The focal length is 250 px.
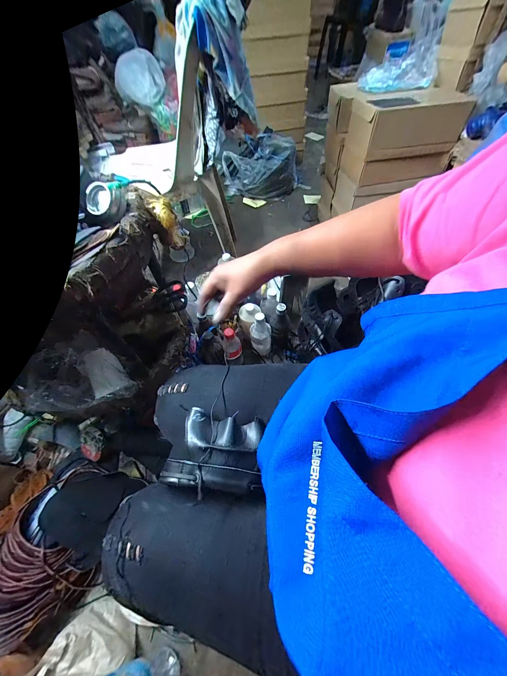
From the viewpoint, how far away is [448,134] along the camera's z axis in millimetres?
798

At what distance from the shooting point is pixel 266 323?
0.824m

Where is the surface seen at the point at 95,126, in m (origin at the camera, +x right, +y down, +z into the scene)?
(-0.802, -1.073, 1.268)

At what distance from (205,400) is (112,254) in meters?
0.241

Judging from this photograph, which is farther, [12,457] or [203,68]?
[12,457]

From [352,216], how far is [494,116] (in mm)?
879

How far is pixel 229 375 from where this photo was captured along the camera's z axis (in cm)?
36.5

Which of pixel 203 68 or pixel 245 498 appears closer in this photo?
pixel 245 498

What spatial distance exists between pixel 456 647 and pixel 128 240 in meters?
0.459

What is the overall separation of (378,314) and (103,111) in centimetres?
176.2

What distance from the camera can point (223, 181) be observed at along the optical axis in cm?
136.9

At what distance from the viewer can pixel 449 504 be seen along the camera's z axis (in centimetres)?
12.8

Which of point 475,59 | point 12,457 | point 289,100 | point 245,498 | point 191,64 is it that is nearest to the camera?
point 245,498

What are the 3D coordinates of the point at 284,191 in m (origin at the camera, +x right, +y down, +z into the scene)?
(0.183, -0.852, 1.458)

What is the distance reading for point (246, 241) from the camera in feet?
4.525

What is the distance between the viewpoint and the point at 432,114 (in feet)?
2.541

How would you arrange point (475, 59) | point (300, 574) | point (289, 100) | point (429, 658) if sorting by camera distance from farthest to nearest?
point (289, 100) > point (475, 59) > point (300, 574) > point (429, 658)

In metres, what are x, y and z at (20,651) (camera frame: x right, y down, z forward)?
(-0.461, 0.621, 0.495)

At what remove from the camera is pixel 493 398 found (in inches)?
5.14

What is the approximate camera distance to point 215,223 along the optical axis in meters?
0.942

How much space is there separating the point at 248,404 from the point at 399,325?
21.9 centimetres

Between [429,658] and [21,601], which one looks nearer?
[429,658]

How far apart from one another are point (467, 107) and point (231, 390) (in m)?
1.104
